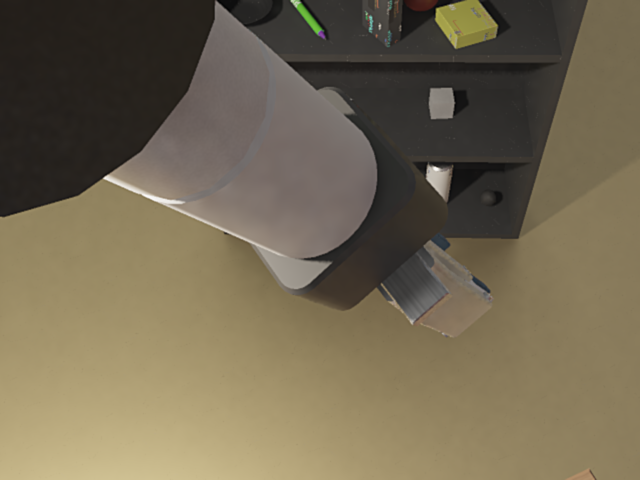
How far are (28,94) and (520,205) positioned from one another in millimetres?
1574

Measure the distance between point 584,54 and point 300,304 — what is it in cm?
104.6

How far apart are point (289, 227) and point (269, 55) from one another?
50 mm

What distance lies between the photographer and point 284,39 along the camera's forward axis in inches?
52.93

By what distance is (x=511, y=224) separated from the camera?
1.72 metres

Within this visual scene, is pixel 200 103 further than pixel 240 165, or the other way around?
pixel 240 165

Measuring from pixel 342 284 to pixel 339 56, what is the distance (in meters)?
1.11

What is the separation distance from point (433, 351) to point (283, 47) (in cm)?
66.5

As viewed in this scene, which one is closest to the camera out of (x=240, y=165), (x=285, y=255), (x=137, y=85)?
(x=137, y=85)

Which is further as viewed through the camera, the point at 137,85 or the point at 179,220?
the point at 179,220

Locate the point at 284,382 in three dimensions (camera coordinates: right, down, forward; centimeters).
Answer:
(-7.0, 28.0, 154.1)

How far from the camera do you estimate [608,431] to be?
1459 mm

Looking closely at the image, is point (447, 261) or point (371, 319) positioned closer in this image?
point (447, 261)

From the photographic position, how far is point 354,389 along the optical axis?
152.7 centimetres

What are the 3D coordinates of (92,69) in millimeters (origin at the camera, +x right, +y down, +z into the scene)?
(-36, -27, 126)

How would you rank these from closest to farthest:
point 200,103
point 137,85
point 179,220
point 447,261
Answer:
1. point 137,85
2. point 200,103
3. point 447,261
4. point 179,220

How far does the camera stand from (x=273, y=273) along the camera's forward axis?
0.836ft

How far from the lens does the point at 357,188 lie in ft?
0.76

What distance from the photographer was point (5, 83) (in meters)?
0.12

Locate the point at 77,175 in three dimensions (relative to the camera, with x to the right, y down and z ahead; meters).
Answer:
(-0.042, -0.011, 0.137)

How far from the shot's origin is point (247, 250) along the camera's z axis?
1728 millimetres

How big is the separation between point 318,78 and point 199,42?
150.3cm

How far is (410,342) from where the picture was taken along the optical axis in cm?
158.2
